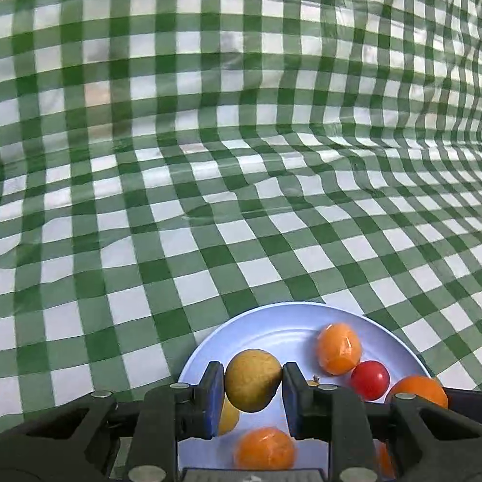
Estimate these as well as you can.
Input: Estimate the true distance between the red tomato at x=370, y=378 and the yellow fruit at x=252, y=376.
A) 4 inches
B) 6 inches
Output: B
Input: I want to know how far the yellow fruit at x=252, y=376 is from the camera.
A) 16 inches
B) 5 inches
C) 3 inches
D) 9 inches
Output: B
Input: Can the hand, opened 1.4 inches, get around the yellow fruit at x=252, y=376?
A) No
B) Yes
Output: B
